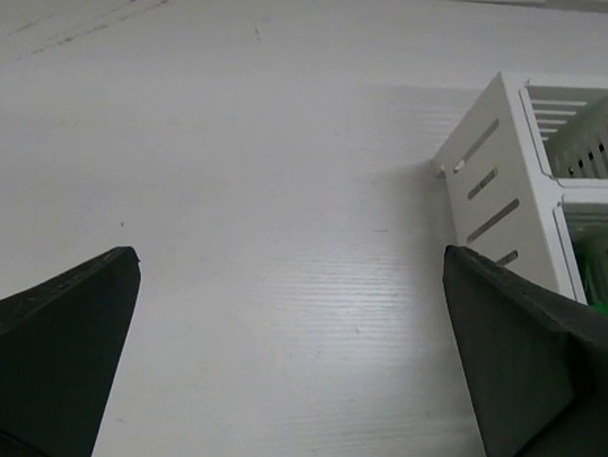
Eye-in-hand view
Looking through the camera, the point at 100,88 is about 45 centimetres away.
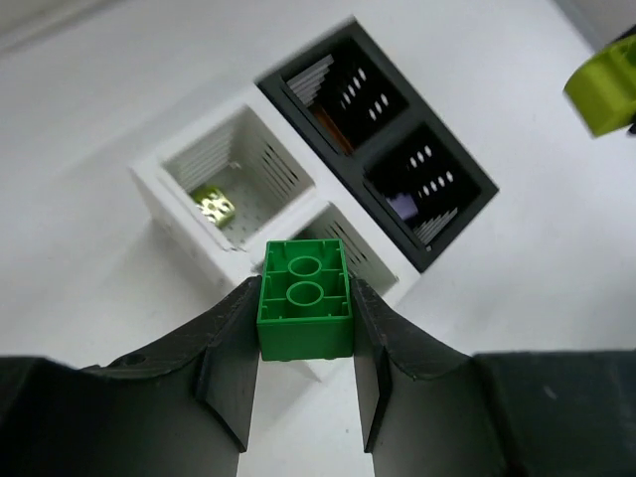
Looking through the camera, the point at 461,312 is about 44 centimetres away.
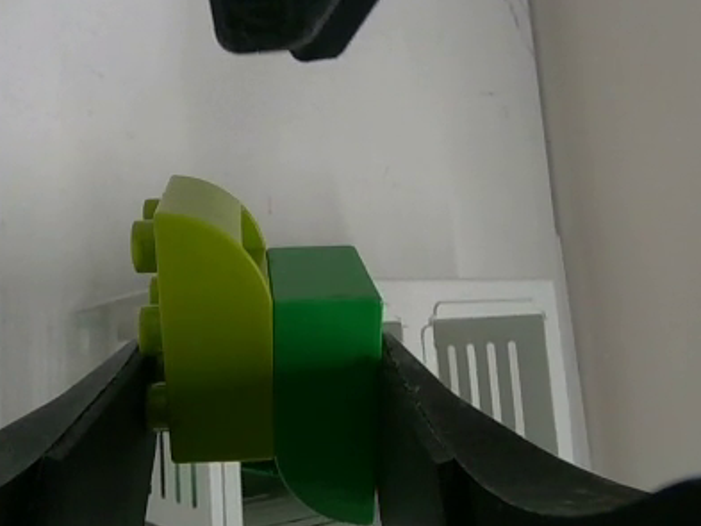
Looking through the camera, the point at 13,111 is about 32 centimetres away.
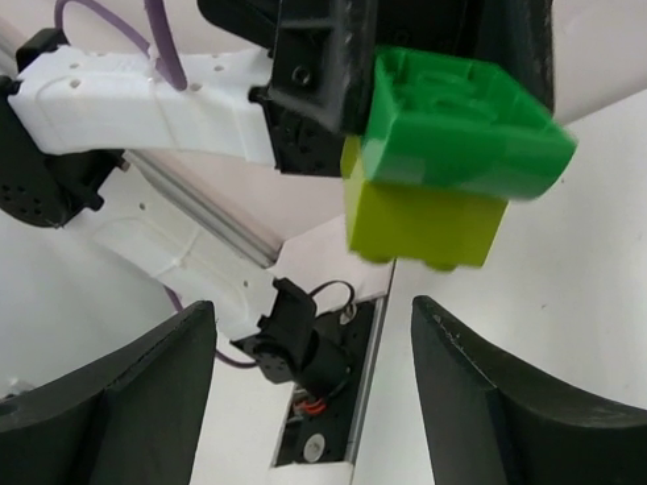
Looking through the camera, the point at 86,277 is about 117 centimetres away.
